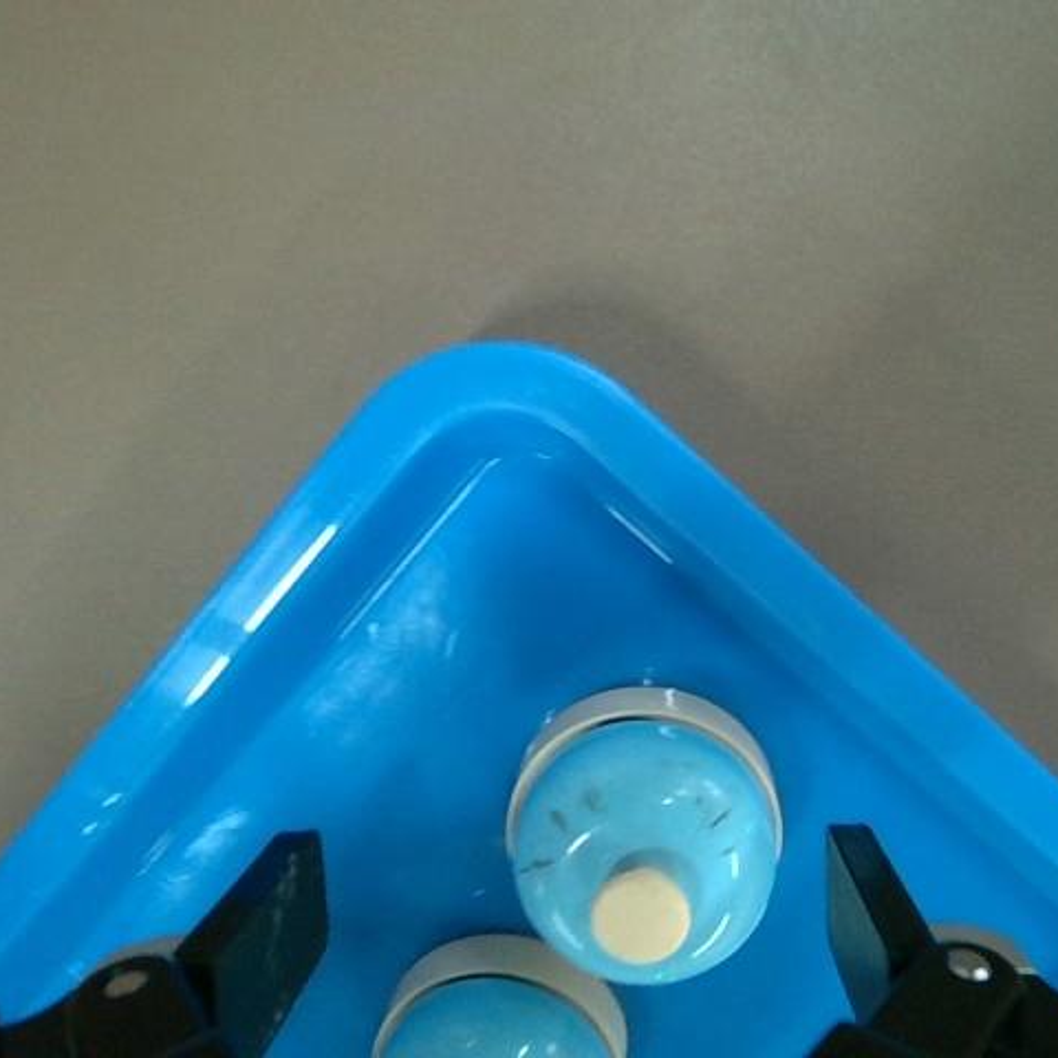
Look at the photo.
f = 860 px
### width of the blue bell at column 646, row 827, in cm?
~5.9 cm

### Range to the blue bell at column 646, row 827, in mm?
~168 mm

